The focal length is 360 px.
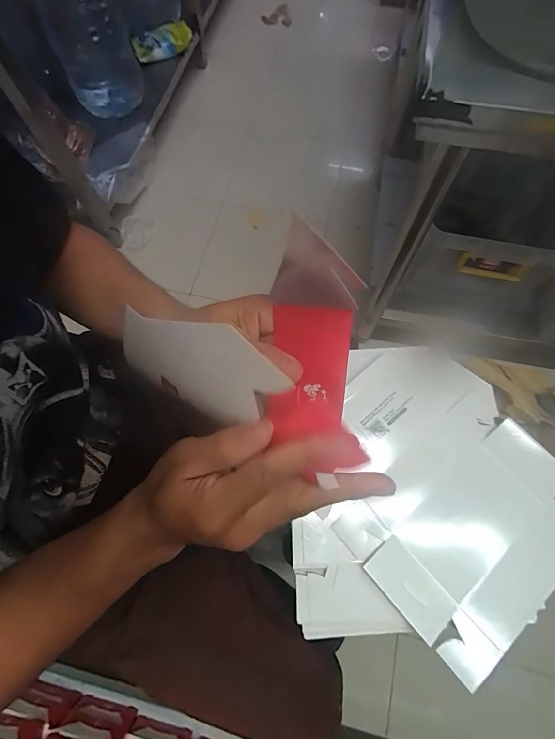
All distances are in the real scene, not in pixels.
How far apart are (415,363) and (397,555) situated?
26.2 cm

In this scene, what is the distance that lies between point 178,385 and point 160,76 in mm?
1588

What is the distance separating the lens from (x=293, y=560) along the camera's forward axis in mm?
464

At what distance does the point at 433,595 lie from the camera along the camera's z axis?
0.439 meters

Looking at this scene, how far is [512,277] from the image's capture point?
80.1 centimetres

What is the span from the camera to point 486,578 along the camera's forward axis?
1.515 ft

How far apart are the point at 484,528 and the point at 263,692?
13.39 inches

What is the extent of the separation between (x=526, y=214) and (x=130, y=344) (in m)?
0.990

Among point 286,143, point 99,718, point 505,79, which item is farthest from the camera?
point 286,143

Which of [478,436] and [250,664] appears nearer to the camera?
[250,664]

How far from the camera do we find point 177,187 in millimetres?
1466

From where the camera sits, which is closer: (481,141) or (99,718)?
(481,141)

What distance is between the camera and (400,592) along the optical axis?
441mm

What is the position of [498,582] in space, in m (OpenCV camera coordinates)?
(0.280, 0.270, 0.458)

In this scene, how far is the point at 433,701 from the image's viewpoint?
0.847 m

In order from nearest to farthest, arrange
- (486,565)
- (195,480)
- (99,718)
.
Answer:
(195,480), (486,565), (99,718)

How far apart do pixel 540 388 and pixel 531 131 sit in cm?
94.9

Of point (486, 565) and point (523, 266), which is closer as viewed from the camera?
point (486, 565)

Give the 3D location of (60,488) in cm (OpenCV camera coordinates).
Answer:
(-20.3, 11.1, 33.7)

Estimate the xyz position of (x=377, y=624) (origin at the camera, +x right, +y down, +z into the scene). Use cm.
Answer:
(12.0, 30.7, 43.4)

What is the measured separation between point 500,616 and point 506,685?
660mm

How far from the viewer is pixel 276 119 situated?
171.0 centimetres

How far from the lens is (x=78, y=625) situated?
0.268 m
